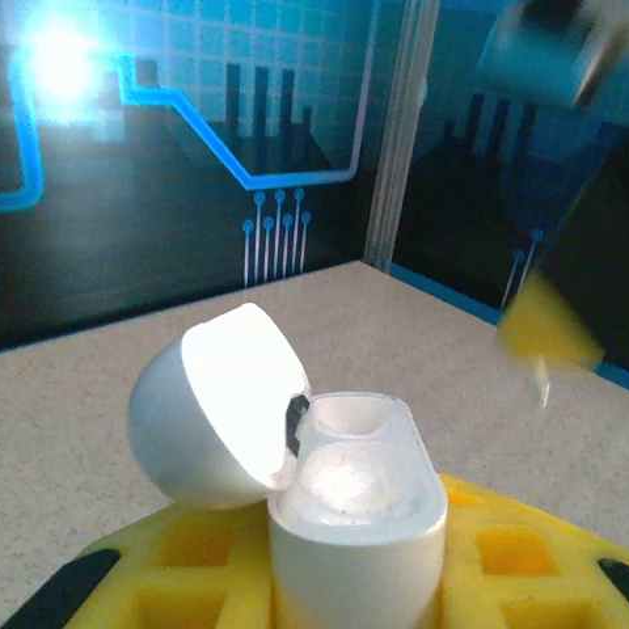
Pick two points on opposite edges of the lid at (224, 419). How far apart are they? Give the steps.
Actual size ≈ 1.9 cm
Opposite edges: (172, 344), (273, 489)
Apparent size = sqrt((273 - 172)^2 + (489 - 344)^2) = 177 px
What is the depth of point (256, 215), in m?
0.733
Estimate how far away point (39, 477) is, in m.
0.394
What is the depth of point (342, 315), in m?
0.712
